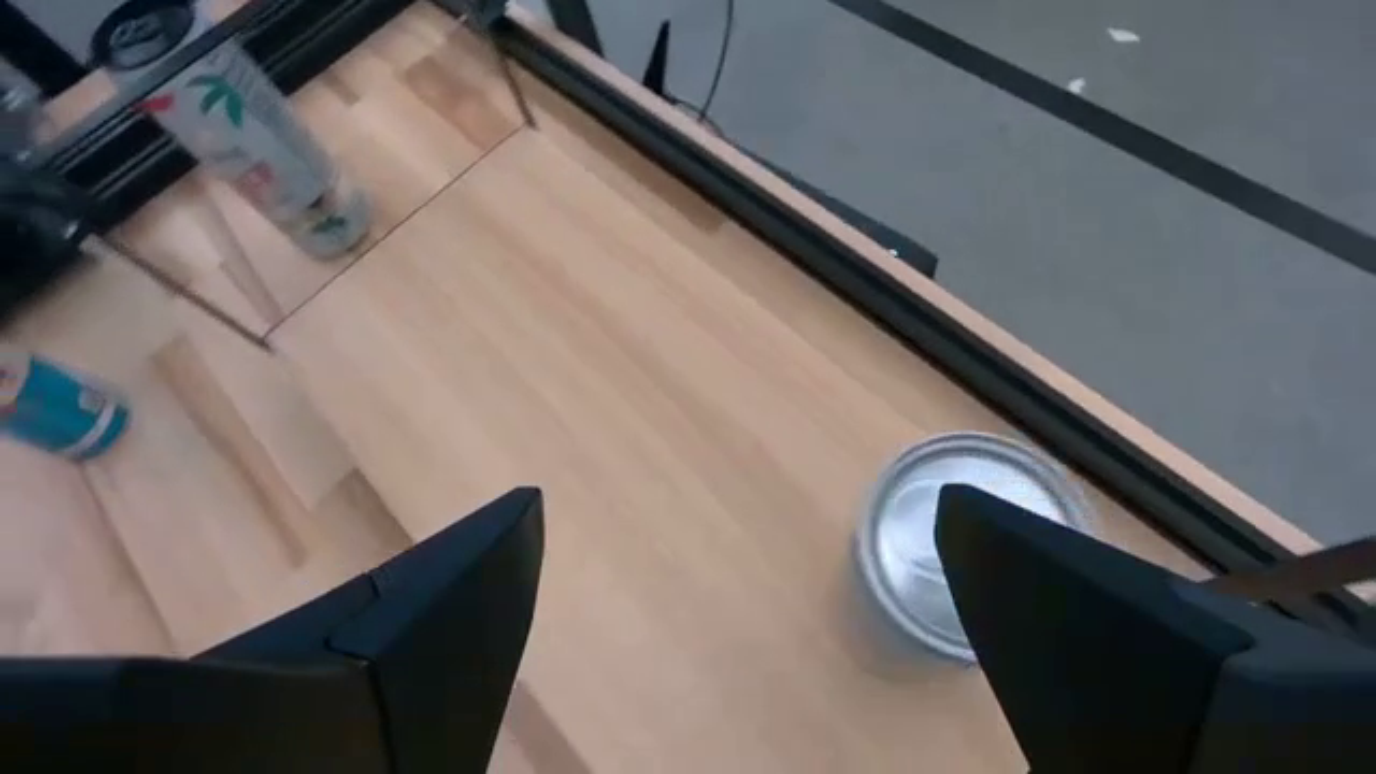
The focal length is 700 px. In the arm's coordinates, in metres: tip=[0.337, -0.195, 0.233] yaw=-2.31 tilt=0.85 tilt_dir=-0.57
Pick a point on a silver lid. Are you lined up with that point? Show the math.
Silver lid: at (981, 461)
Where the gripper would land if it went straight down: (800, 655)
Error right in the image ≈ 0.050 m
Error up in the image ≈ 0.028 m
Image right, in the arm's axes = (cos(yaw), sin(yaw)) = (cos(-2.31), sin(-2.31)) = (-0.674, -0.739)
Image up, in the arm's axes = (-sin(yaw), cos(yaw)) = (0.739, -0.674)
Move = error right × image right + error up × image up = 0.050 × (-0.674, -0.739) + 0.028 × (0.739, -0.674) = (-0.013, -0.056) m
Goal = tip + move = (0.337, -0.195) + (-0.013, -0.056) = (0.324, -0.251) m
Distance to move = √((-0.013)² + (-0.056)²) = 0.057 m
Lined up (within 0.02 m)? 0.057 ≥ 0.02, so no
